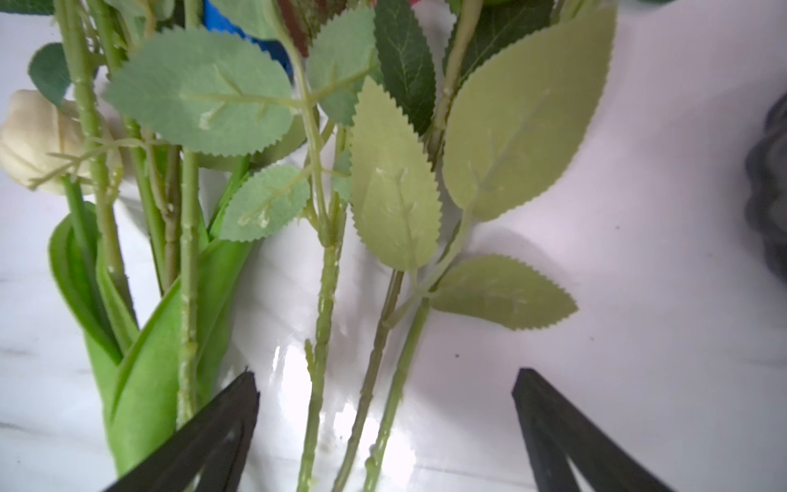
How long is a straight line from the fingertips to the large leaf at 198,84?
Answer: 10.4 cm in a straight line.
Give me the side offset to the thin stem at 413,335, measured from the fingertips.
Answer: About 1.1 cm right.
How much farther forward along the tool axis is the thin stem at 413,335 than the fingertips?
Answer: Something like 1.9 cm.
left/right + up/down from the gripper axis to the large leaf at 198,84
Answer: Move the gripper 5.0 cm left and 8.9 cm up.
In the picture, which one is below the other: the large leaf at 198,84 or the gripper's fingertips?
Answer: In the picture, the gripper's fingertips are below the large leaf at 198,84.
